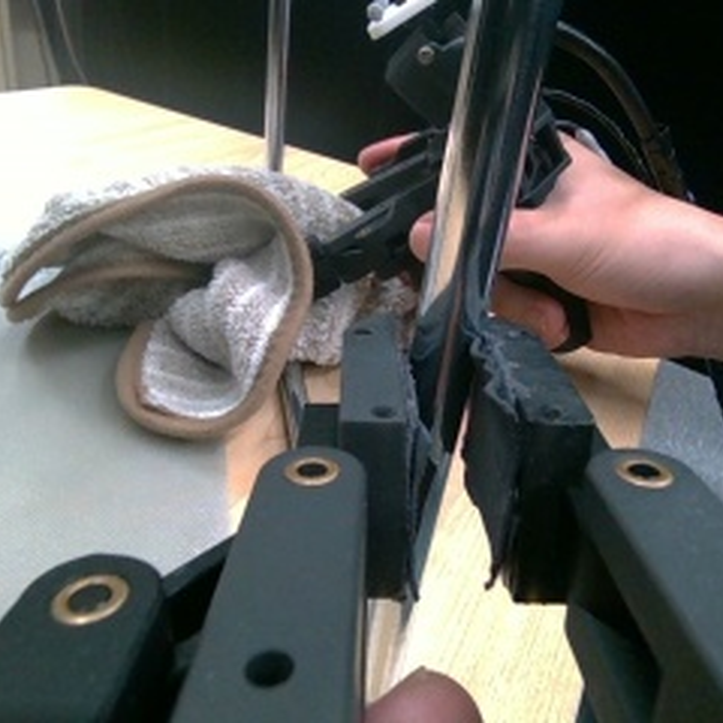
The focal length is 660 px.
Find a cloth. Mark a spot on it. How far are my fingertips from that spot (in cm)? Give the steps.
Where the fingertips would meet: pixel (425, 405), depth ≈ 11.4 cm
Cloth: pixel (164, 254), depth ≈ 26.4 cm
Forward = object depth - fingertip depth = 26.4 - 11.4 = 15.0 cm
Right of the fingertips ≈ -9.3 cm
Down from the fingertips ≈ -5.1 cm
Distance = √(forward² + right² + down²) = √(15.0² + (-9.3)² + (-5.1)²) = 18.4 cm
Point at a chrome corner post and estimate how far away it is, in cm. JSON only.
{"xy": [510, 37], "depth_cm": 8.1}
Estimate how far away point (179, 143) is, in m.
0.544
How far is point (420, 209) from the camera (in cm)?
26.0
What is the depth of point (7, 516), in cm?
20.0
